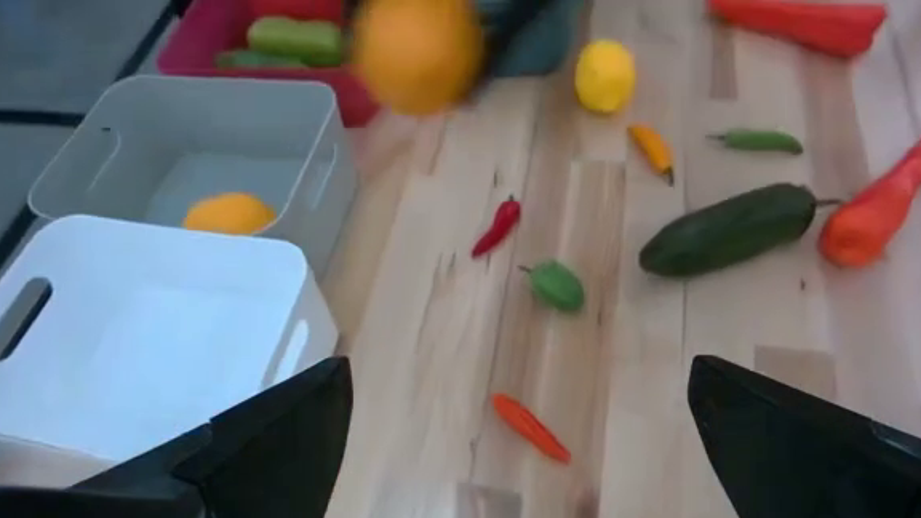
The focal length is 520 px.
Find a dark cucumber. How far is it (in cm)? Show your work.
Location: (721, 234)
Endpoints: (640, 266), (816, 199)
Size in pixels = √((816 - 640)² + (266 - 199)²) = 188 px
True size ≈ 12.7 cm
Depth = focal length · true size / size in pixels = 520 · 12.7 / 188 = 35.1 cm
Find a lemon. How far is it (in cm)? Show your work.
Location: (605, 69)
Endpoints: (605, 40), (605, 112)
Size in pixels = 112 - 40 = 72 px
True size ≈ 5.7 cm
Depth = focal length · true size / size in pixels = 520 · 5.7 / 72 = 41.2 cm
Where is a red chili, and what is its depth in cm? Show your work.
Location: (509, 210)
Endpoints: (484, 253), (516, 201)
Size in pixels = √((516 - 484)² + (253 - 201)²) = 61 px
True size ≈ 4.7 cm
Depth = focal length · true size / size in pixels = 520 · 4.7 / 61 = 40.1 cm
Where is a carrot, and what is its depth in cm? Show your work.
Location: (520, 418)
Endpoints: (492, 396), (569, 461)
Size in pixels = √((569 - 492)² + (461 - 396)²) = 101 px
True size ≈ 5.9 cm
Depth = focal length · true size / size in pixels = 520 · 5.9 / 101 = 30.4 cm
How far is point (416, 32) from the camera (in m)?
0.198
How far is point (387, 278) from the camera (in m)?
0.385
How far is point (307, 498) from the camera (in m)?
0.086
